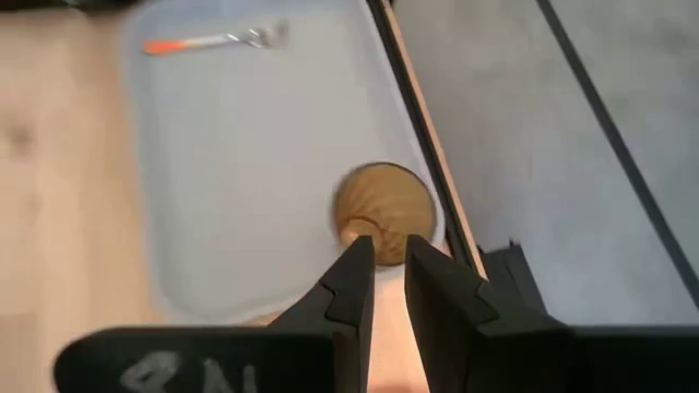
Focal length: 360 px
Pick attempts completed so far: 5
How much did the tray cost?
I can't tell the tray's price from the photo.
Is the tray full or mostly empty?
Mostly empty
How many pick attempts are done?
5 pick attempts
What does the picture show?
A black gripper is over a pale tray on a wooden surface, with a round amber-brown cup and an orange-handled utensil on the tray.
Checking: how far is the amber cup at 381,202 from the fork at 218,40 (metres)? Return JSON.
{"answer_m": 0.373}
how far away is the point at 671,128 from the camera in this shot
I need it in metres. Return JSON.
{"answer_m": 1.570}
